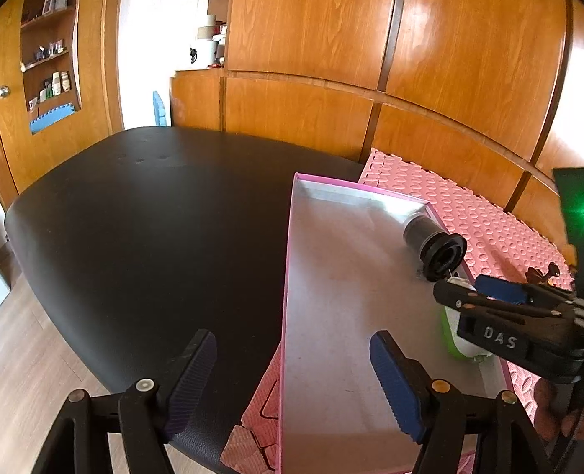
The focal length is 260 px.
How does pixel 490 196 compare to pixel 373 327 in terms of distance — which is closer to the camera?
pixel 373 327

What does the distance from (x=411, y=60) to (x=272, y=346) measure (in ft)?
1.790

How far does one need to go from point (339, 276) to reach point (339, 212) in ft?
0.325

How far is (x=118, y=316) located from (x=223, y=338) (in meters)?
0.114

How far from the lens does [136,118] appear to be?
1.353 metres

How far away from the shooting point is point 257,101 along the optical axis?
56.7 cm

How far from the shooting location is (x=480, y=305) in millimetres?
121

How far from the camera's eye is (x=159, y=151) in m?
0.511

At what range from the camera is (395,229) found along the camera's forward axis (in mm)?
294

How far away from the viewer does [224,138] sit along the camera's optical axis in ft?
1.910

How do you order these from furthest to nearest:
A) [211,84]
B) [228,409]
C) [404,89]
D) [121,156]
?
[211,84] → [121,156] → [404,89] → [228,409]

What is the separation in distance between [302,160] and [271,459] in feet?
1.600

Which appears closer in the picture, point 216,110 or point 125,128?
point 216,110

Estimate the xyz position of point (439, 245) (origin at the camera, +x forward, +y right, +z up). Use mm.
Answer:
(217, 140, -5)

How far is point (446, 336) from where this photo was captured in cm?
17.2

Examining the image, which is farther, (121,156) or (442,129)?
(121,156)

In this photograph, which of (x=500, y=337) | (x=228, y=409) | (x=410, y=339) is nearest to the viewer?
(x=500, y=337)

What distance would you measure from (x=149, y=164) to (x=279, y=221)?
33.4 cm

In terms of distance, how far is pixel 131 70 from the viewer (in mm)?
1135

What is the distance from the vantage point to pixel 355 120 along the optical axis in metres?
0.513

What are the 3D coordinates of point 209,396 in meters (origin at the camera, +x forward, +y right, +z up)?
(0.155, -0.061, -0.115)

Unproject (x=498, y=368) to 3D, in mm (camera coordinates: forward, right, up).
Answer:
(143, 175, -104)

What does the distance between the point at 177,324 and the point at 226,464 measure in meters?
0.131
